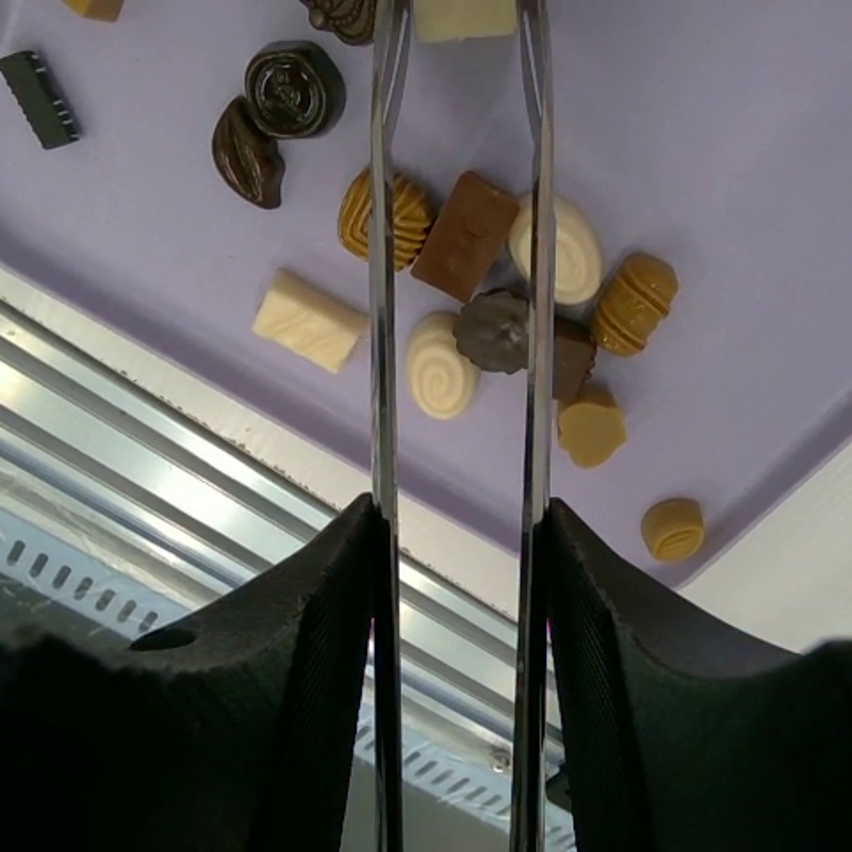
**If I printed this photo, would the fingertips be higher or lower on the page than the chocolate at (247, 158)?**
lower

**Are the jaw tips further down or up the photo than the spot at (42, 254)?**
down

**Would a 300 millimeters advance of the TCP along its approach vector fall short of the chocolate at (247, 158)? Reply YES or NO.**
NO

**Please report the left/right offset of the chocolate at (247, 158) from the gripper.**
66 millimeters to the left

